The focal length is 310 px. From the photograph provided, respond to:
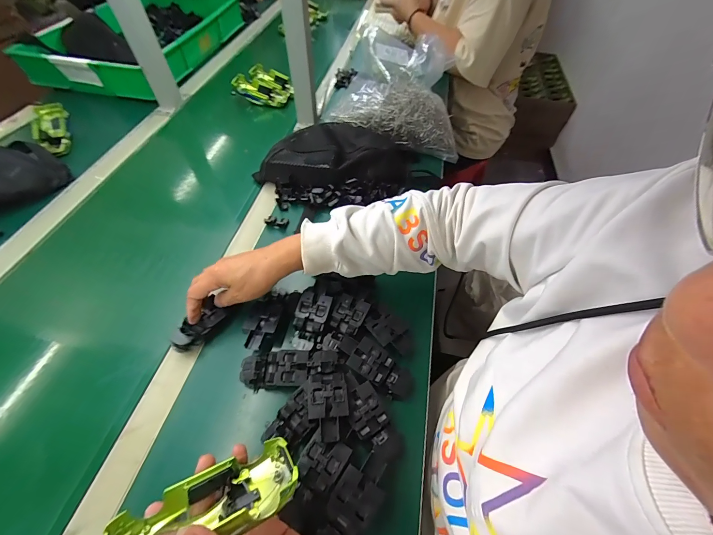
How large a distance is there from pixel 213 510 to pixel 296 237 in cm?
26.6

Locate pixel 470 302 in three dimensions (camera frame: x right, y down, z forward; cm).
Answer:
(33.6, 10.3, 90.4)

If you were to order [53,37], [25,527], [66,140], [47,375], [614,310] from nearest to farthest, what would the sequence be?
[614,310]
[25,527]
[47,375]
[66,140]
[53,37]

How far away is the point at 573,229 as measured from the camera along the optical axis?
0.791 feet

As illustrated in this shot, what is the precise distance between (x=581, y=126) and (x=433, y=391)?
1.377 meters

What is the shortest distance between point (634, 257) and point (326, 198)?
450 millimetres

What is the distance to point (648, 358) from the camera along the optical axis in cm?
8.0

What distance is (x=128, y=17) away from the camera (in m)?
0.616

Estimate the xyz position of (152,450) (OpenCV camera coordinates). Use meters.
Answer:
(-0.238, 0.212, 0.358)

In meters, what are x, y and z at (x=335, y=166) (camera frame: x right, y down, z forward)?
(-0.038, -0.186, 0.565)

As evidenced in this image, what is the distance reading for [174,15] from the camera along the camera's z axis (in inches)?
40.61

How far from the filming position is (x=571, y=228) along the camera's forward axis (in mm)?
243

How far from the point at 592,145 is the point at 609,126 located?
4.69 inches

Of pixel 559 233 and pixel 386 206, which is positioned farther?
pixel 386 206

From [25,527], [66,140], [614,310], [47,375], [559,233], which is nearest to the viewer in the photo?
[614,310]

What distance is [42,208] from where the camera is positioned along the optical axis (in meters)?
0.555

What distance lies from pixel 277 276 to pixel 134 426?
23.4cm

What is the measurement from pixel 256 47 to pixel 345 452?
4.477ft

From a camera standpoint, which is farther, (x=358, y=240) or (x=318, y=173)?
(x=318, y=173)

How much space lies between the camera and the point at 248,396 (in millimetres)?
381

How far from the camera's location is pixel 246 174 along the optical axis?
3.332 feet

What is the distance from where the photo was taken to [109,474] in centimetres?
32.4
